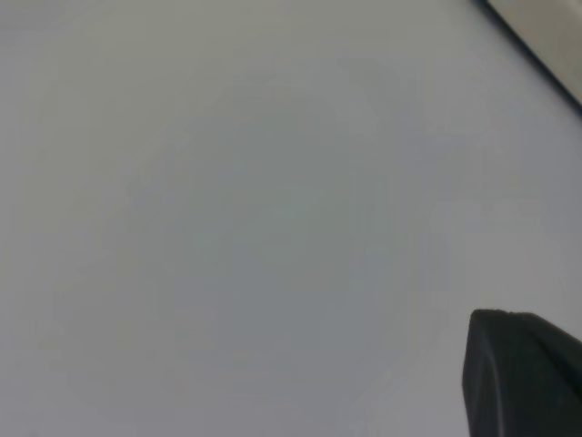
Input: Is the spot at pixel (20,177) out past 100 cm from the camera?
Output: No
Input: Is the spot at pixel (97,122) out past 100 cm from the camera?
Output: No
Input: Is the spot at pixel (15,258) out past 30 cm from the camera?
Output: Yes
Input: Is the spot at pixel (11,105) out past 100 cm from the camera?
Output: No
